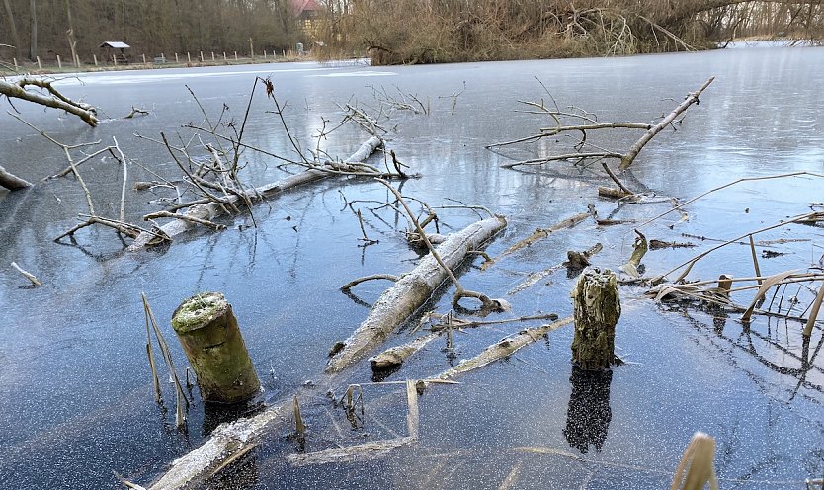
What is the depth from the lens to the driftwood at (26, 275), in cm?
356.4
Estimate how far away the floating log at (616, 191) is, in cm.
480.1
